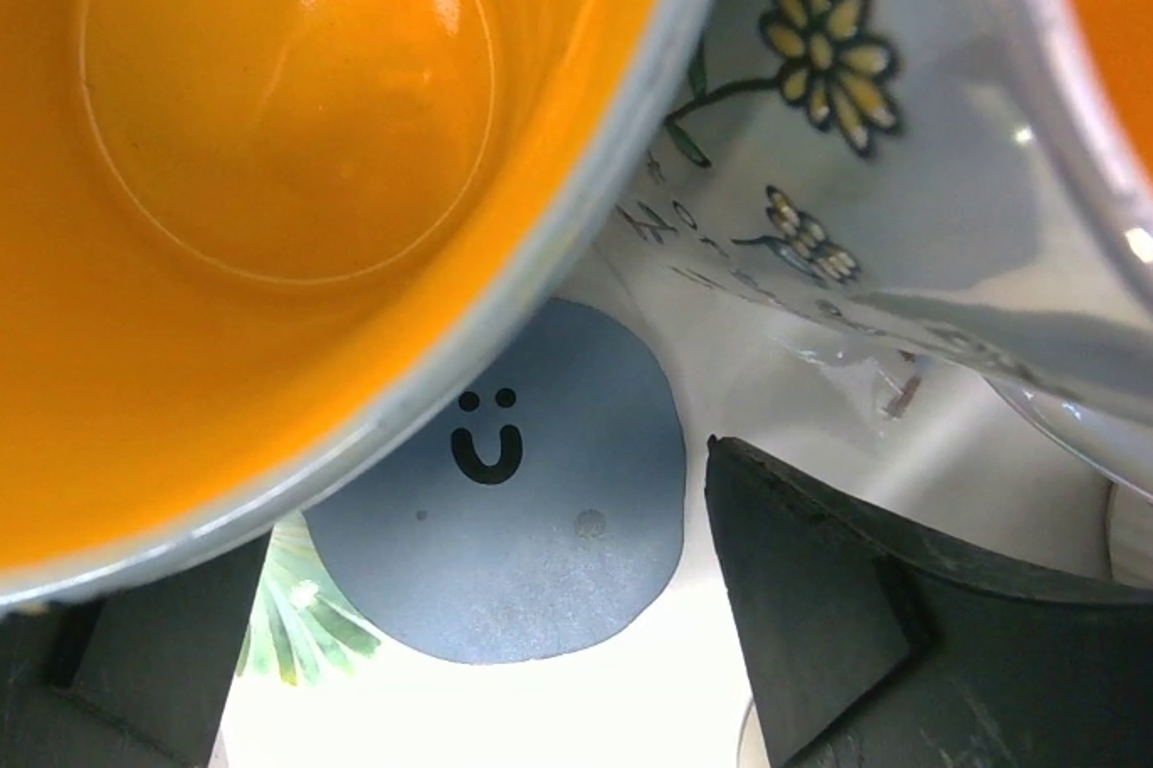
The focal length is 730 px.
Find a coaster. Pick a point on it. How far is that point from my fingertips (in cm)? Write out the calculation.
Where the fingertips would meet: pixel (490, 457), depth ≈ 14.9 cm
Coaster: pixel (500, 540), depth ≈ 15.9 cm
Ahead = object depth - fingertip depth = 15.9 - 14.9 = 1.0 cm
Right of the fingertips ≈ 0.2 cm
Down from the fingertips ≈ 1.9 cm
Distance = √(ahead² + right² + down²) = √(1.0² + 0.2² + 1.9²) = 2.2 cm
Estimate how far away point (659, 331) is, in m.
0.152
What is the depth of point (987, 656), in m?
0.064
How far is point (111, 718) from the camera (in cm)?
8.7
